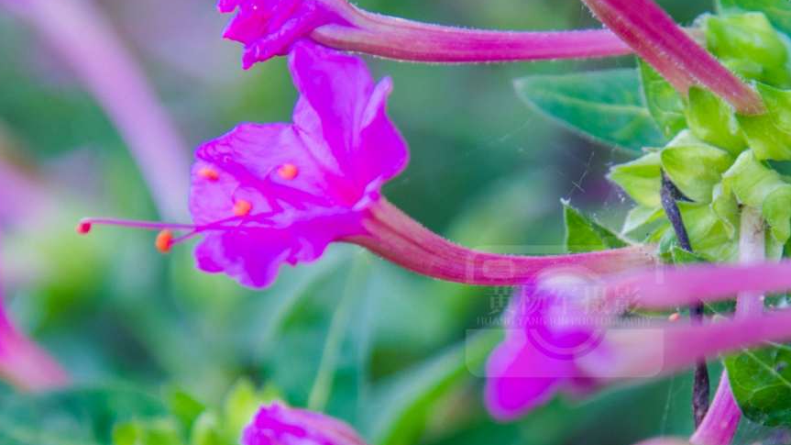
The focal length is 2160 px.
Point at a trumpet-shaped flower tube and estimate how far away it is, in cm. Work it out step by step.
Pixel: (328, 194)
Edge pixels: (86, 221), (647, 254)
Apparent span = sqrt((647 - 86)**2 + (254 - 221)**2) = 562 px
Actual span ~ 6.1 cm
Depth = focal length * actual span / apparent span = 2160 * 6.1 / 562 = 23.4 cm
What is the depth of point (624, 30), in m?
0.23
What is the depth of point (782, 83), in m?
0.24
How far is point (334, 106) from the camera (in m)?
0.23
